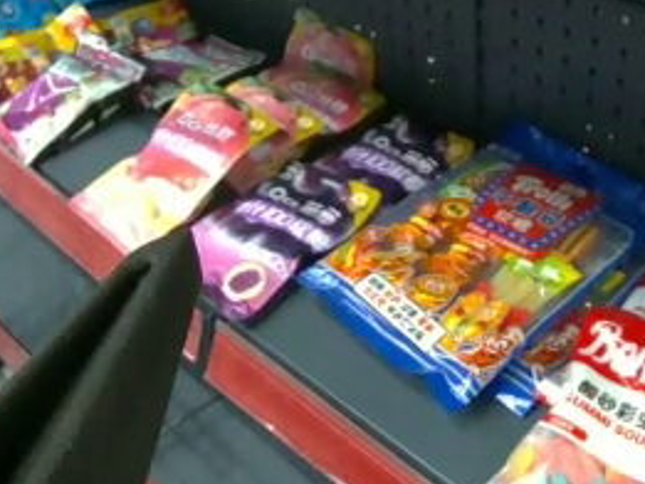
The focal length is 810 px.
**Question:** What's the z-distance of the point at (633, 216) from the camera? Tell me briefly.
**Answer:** 575 mm from the camera.

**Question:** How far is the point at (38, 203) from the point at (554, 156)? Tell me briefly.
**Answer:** 456 mm or so.

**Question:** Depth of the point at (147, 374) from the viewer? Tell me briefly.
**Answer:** About 111 mm from the camera.

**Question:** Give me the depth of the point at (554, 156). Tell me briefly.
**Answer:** Looks like 627 mm.

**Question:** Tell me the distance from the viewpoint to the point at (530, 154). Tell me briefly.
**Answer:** Its depth is about 640 mm.

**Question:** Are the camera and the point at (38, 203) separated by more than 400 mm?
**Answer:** Yes

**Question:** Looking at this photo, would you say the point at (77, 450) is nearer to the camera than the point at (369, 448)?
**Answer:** Yes

